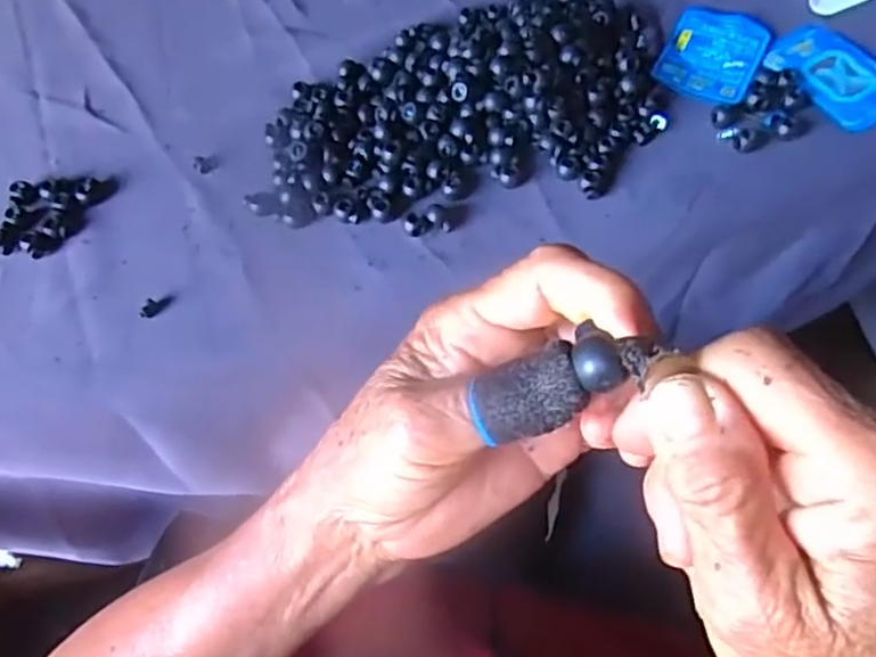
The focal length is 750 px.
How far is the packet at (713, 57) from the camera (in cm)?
54.4
